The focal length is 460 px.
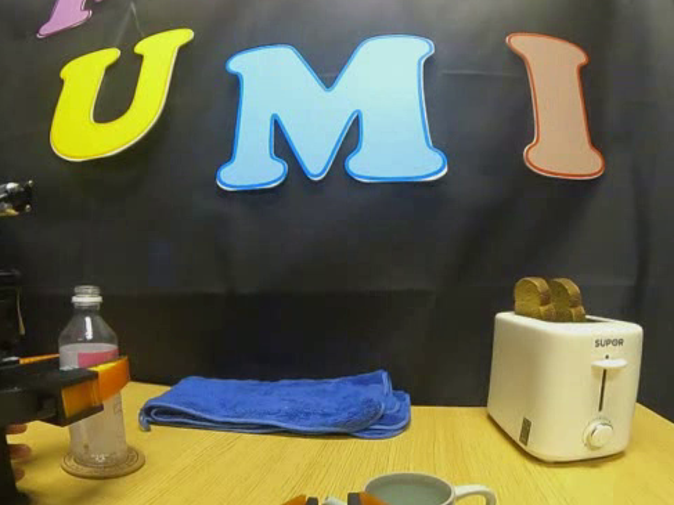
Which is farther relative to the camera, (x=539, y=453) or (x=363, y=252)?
(x=363, y=252)

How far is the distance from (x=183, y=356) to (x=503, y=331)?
0.50m

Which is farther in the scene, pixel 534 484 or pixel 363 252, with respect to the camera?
pixel 363 252

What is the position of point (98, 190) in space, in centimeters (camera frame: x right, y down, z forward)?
(-41.7, -13.8, 69.3)

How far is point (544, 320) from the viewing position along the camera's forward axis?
45.7 cm

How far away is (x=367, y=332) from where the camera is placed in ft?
2.08

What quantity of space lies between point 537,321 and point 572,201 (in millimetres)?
297

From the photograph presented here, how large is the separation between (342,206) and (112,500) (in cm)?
51.8

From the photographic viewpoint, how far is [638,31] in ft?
2.04

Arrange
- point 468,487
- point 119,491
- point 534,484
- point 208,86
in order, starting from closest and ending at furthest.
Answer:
point 468,487 < point 119,491 < point 534,484 < point 208,86

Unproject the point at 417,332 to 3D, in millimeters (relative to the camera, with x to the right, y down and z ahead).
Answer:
(118, 131, 626)

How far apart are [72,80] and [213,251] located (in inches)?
21.57

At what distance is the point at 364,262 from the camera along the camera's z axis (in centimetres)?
63.7

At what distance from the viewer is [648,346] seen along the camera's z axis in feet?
1.88

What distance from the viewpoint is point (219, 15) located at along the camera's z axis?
0.73 metres

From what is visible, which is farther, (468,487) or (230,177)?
(230,177)

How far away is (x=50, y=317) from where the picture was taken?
0.70 metres

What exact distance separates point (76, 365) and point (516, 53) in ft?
2.67

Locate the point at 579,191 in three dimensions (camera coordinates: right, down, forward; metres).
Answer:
(0.384, -0.122, 0.623)

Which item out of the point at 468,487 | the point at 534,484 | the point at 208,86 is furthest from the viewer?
the point at 208,86

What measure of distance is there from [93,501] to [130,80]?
772 mm

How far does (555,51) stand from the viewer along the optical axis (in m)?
0.65

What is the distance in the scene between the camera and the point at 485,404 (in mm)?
604
